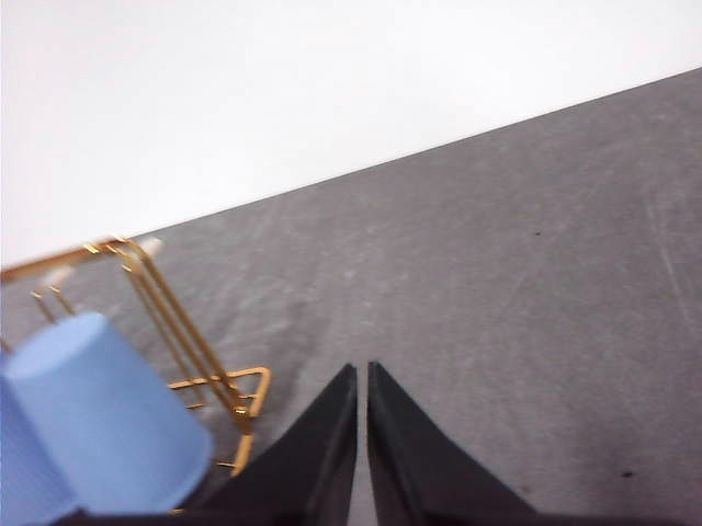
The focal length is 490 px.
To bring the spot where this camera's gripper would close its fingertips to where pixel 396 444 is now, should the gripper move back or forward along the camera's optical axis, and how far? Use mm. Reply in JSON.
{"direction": "back", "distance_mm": 40}

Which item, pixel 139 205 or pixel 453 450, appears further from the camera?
pixel 139 205

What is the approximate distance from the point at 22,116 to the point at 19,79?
0.06m

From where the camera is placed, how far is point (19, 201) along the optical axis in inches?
32.95

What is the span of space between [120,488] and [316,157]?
55.4 cm

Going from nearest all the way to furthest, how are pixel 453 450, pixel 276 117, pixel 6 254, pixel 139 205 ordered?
1. pixel 453 450
2. pixel 276 117
3. pixel 139 205
4. pixel 6 254

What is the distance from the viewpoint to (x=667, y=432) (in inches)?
10.64

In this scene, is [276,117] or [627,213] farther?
[276,117]

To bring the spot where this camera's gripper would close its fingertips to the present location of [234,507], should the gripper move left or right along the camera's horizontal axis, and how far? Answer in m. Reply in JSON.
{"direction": "left", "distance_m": 0.018}

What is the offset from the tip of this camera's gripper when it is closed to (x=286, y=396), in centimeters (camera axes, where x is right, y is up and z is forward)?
(-5.9, -7.8, 27.3)

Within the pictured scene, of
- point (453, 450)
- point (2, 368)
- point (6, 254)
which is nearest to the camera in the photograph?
point (453, 450)

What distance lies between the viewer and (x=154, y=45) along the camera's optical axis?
0.68m

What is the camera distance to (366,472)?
0.32 meters

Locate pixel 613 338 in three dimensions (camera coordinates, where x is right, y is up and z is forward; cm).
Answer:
(17.1, -5.2, 33.4)

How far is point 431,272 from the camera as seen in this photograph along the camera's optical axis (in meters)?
0.47

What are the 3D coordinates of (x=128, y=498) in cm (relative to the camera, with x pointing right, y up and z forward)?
(-12.9, -13.2, 27.7)

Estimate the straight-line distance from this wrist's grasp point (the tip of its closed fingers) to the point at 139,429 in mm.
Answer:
209

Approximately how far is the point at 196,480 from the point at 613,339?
0.28m

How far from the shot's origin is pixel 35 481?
299 mm

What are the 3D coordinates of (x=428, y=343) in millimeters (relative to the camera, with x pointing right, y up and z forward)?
(54, -65, 390)

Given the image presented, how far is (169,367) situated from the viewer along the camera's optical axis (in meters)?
0.48

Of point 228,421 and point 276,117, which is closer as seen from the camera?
point 228,421

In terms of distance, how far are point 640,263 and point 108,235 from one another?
31.77 inches

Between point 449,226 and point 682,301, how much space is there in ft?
0.77

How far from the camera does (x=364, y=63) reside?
0.67 metres

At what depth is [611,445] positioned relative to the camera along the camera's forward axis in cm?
27.5

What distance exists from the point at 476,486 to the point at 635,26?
71.2 cm
